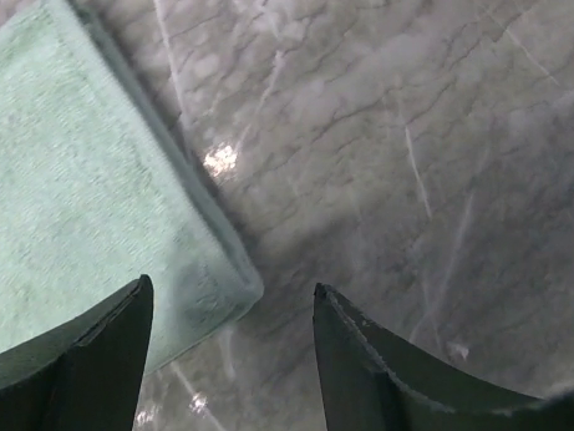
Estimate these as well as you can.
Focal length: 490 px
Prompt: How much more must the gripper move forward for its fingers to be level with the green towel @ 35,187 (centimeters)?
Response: ~4.0 cm.

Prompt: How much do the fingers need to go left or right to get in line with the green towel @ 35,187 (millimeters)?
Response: Left: 71 mm.

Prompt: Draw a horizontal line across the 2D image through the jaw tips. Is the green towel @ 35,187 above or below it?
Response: Above.

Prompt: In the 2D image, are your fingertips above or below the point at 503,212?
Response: Below.

